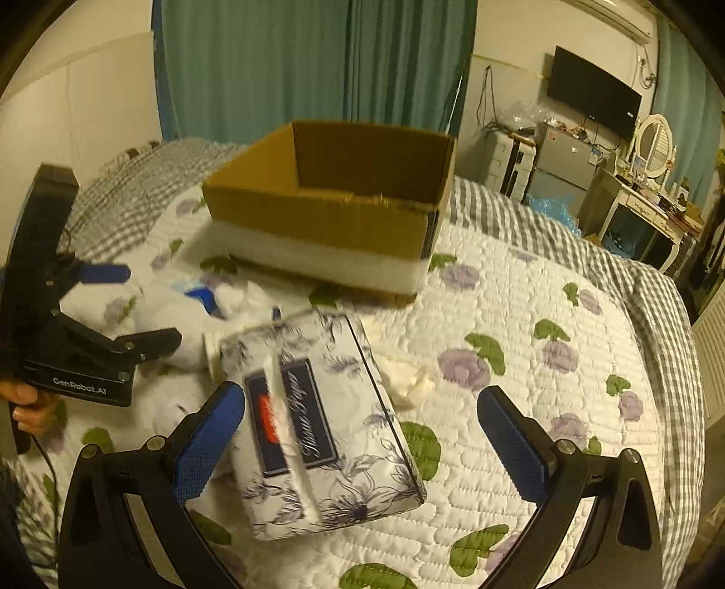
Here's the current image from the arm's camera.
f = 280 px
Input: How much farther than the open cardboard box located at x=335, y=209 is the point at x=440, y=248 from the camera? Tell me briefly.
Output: By about 13.8 cm.
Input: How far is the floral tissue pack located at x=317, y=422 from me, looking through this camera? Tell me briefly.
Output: Looks like 11.4 cm.
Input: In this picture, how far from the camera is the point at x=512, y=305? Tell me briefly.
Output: Estimated at 27.4 cm.
